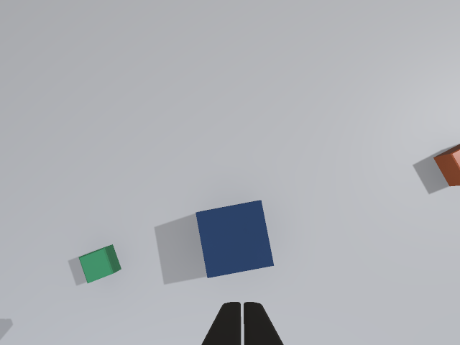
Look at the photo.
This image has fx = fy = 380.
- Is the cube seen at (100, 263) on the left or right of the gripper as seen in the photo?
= left
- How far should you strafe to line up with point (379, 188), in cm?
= right by 11.7
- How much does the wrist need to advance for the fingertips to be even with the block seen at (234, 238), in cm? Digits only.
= 15.8
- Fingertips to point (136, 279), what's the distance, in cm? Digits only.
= 23.9
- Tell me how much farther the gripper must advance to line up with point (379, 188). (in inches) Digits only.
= 8.6
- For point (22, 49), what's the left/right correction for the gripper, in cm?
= left by 19.5
